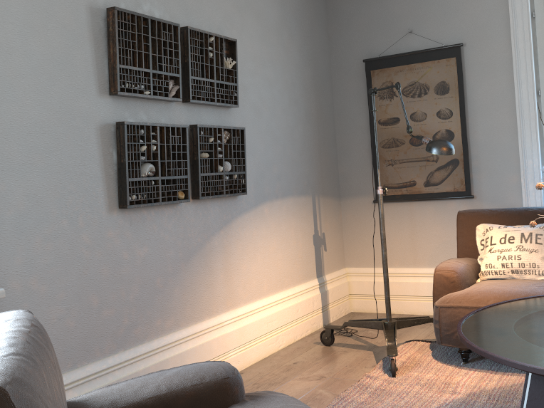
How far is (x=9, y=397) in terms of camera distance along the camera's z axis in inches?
45.8

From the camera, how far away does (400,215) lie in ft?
16.0

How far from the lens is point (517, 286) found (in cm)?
337

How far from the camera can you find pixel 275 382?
352 centimetres

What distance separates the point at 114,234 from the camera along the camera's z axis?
3.04 meters

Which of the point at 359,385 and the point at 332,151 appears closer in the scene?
the point at 359,385

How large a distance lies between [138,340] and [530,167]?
2886mm

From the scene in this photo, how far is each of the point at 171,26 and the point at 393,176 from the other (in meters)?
2.25

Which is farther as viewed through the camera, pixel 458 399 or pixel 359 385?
pixel 359 385

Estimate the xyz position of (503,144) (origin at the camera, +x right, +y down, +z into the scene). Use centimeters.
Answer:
(166, -43, 444)

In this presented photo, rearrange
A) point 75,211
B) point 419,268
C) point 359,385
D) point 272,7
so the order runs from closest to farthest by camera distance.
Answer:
1. point 75,211
2. point 359,385
3. point 272,7
4. point 419,268

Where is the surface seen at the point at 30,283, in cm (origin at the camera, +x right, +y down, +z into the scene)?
(-98, 32, 264)

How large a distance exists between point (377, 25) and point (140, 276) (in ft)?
9.35

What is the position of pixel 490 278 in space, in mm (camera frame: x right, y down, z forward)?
(1296, 440, 3708)

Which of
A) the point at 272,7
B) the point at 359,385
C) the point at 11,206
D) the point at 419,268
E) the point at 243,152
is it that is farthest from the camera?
the point at 419,268

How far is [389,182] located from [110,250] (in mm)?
2542

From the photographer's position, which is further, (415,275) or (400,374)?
(415,275)

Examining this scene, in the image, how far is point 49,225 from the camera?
2729 mm

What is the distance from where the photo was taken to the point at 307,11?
15.7 ft

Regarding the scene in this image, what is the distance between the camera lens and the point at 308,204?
15.4ft

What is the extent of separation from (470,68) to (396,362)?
7.39 feet

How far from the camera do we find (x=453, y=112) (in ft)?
15.0

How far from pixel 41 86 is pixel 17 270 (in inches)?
30.4
